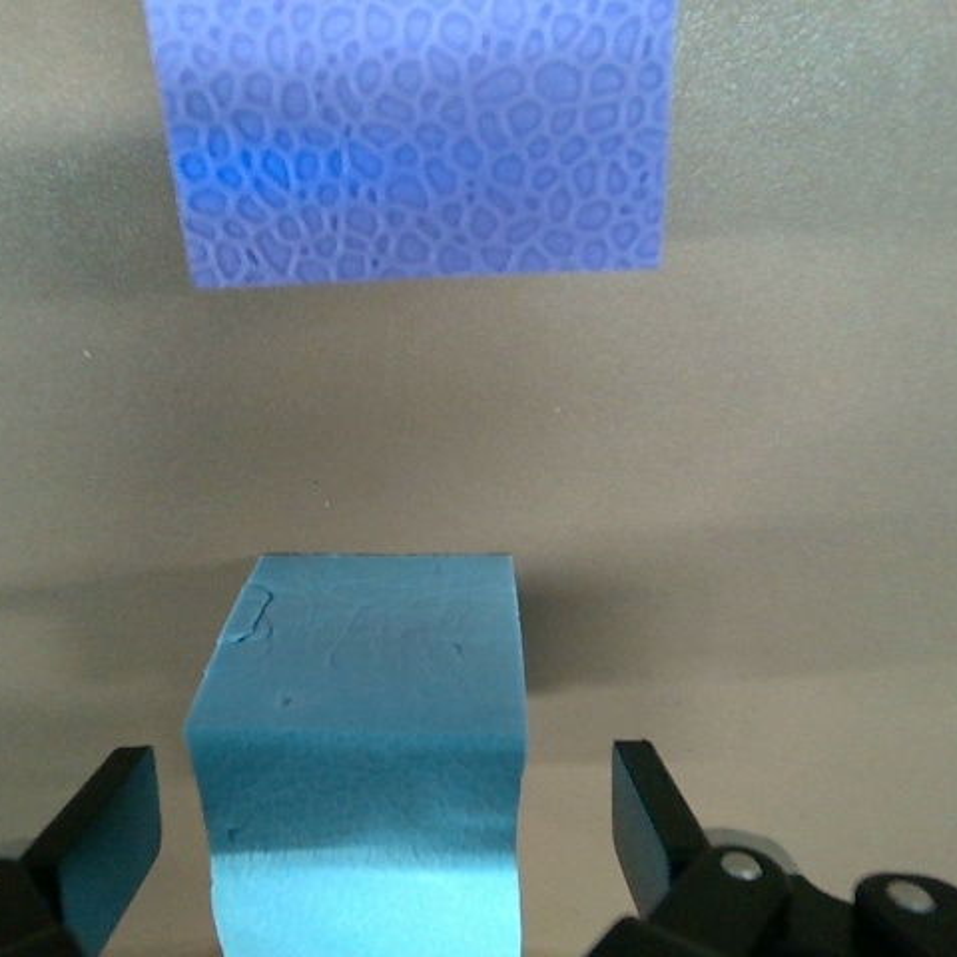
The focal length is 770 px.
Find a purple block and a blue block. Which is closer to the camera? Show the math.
Purple block: at (415, 140), depth ~ 9.0 cm
Blue block: at (363, 740), depth ~ 12.5 cm
Compare the depths: 9.0 < 12.5
Closer to the camera: purple block
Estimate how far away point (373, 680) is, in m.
0.140
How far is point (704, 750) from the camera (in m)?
0.207
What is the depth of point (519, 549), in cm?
18.4
